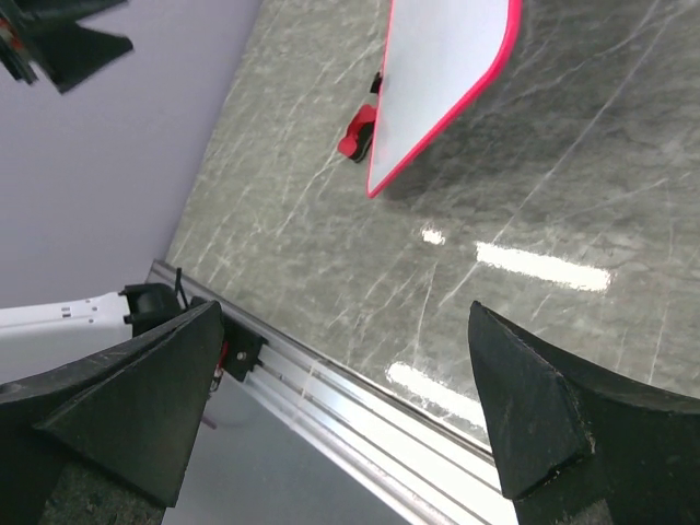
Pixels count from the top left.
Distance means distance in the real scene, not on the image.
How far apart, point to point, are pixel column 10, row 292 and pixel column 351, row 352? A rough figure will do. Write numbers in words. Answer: Sixty centimetres
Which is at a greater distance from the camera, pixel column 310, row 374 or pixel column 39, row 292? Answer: Pixel column 39, row 292
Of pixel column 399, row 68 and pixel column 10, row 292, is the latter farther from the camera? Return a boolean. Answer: True
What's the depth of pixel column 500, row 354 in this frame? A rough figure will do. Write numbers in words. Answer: Eleven centimetres
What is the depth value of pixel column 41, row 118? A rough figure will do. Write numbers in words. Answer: Sixty-eight centimetres
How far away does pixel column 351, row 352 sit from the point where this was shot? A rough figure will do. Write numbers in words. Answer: Fifty centimetres
